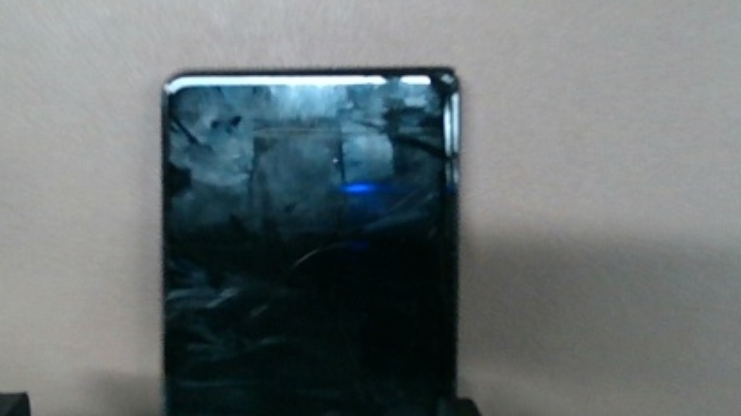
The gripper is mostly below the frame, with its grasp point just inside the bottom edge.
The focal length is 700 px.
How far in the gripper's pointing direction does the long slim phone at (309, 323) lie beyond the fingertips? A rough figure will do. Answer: About 7 mm.
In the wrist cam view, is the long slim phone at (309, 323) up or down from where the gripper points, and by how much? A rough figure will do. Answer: About 20 mm up.
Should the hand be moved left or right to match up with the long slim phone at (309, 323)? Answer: Easy: right.
